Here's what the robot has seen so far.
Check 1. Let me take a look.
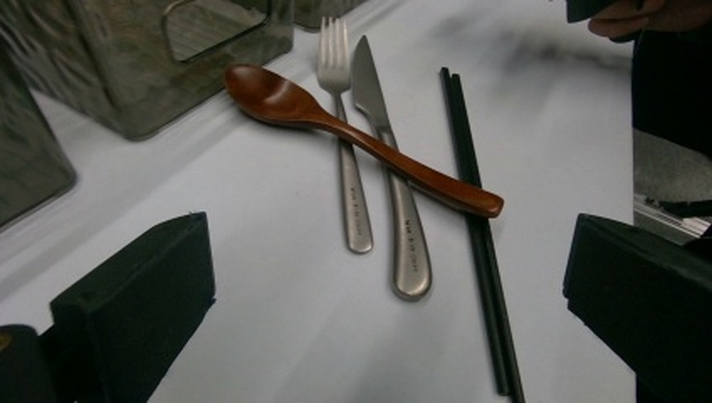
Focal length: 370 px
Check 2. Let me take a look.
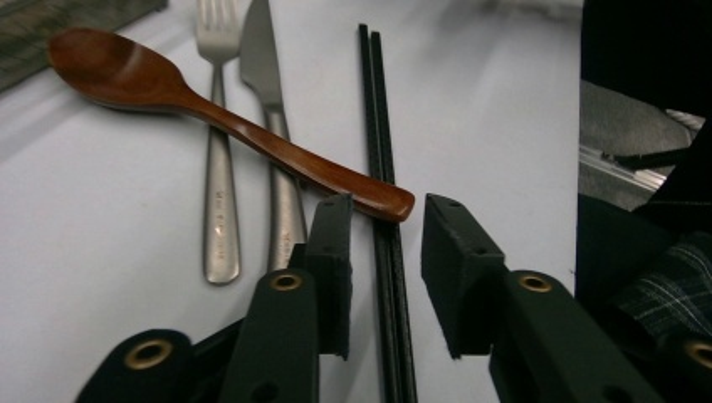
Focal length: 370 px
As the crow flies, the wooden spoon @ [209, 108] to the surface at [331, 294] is twelve centimetres.
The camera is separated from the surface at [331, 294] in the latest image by eight centimetres.
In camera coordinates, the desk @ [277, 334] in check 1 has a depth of fourteen centimetres.
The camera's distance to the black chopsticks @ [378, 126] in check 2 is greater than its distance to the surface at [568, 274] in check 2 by three centimetres.
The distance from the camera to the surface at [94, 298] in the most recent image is twelve centimetres.
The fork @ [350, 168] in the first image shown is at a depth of twenty centimetres.
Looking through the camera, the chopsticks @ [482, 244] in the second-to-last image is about eighteen centimetres away.
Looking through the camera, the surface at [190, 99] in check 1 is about twenty-two centimetres away.
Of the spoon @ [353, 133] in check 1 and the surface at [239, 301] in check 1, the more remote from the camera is the spoon @ [353, 133] in check 1.
